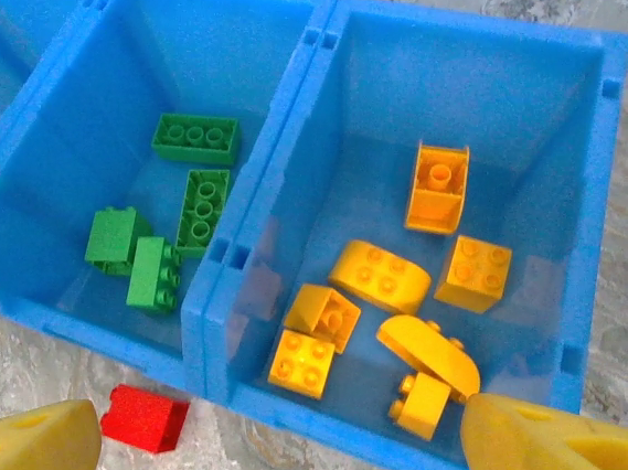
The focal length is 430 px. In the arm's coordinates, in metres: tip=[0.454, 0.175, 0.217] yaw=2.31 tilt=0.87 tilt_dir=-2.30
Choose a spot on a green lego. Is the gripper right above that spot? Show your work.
Green lego: pixel (206, 185)
Spot straight below the gripper: (313, 436)
Gap right in the picture ≈ -0.072 m
Gap up in the picture ≈ 0.174 m
Picture right, in the arm's axes = (cos(yaw), sin(yaw)) = (cos(2.31), sin(2.31)) = (-0.674, 0.739)
Picture up, in the arm's axes = (-sin(yaw), cos(yaw)) = (-0.739, -0.674)
Move = gap right * picture right + gap up * picture up = -0.072 * (-0.674, 0.739) + 0.174 * (-0.739, -0.674) = (-0.080, -0.170) m
Goal = tip + move = (0.454, 0.175) + (-0.080, -0.170) = (0.374, 0.005) m
Length of the move = sqrt((-0.080)^2 + (-0.170)^2) = 0.188 m
Lined up (within 0.02 m)? 0.188 >= 0.02, so no
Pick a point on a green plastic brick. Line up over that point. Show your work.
Green plastic brick: pixel (184, 138)
Spot straight below the gripper: (313, 436)
Gap right in the picture ≈ -0.093 m
Gap up in the picture ≈ 0.220 m
Picture right, in the arm's axes = (cos(yaw), sin(yaw)) = (cos(2.31), sin(2.31)) = (-0.674, 0.739)
Picture up, in the arm's axes = (-sin(yaw), cos(yaw)) = (-0.739, -0.674)
Move = gap right * picture right + gap up * picture up = -0.093 * (-0.674, 0.739) + 0.220 * (-0.739, -0.674) = (-0.100, -0.217) m
Goal = tip + move = (0.454, 0.175) + (-0.100, -0.217) = (0.354, -0.042) m
Length of the move = sqrt((-0.100)^2 + (-0.217)^2) = 0.239 m
Lined up to begin with (within 0.02 m)? 0.239 >= 0.02, so no
